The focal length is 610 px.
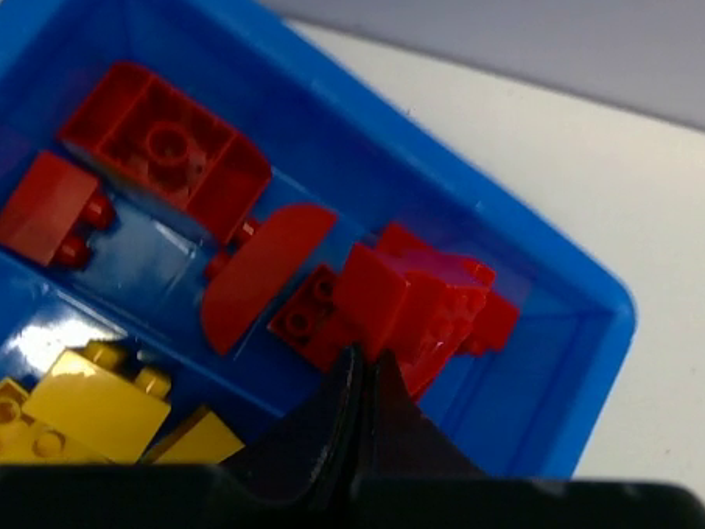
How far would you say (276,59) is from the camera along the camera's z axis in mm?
172

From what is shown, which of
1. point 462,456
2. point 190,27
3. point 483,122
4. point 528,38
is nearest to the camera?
point 462,456

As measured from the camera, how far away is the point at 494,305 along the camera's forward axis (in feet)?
0.763

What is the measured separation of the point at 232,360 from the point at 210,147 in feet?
0.255

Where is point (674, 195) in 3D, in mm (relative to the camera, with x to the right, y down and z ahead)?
(170, -37, 310)

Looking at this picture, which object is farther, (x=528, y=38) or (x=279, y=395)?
(x=528, y=38)

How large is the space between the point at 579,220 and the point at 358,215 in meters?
0.121

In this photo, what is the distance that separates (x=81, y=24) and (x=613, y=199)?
244 mm

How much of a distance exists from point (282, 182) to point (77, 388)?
0.369 feet

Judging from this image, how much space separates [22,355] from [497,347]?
6.70 inches

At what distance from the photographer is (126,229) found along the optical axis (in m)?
0.230

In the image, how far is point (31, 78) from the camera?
16.6cm

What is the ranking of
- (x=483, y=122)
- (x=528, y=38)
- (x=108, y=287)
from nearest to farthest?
(x=108, y=287) < (x=528, y=38) < (x=483, y=122)

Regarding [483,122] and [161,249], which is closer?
[161,249]

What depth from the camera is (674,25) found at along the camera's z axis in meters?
0.237

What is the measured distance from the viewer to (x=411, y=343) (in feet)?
0.484

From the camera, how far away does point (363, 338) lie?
14.6 cm

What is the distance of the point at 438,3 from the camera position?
245 mm

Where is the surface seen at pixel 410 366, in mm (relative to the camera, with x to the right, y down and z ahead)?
(15, 26, 151)

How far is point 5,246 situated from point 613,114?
0.900 ft

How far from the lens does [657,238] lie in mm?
305

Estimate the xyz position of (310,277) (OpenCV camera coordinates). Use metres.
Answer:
(-0.015, 0.005, 0.228)

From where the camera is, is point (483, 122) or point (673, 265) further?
point (673, 265)
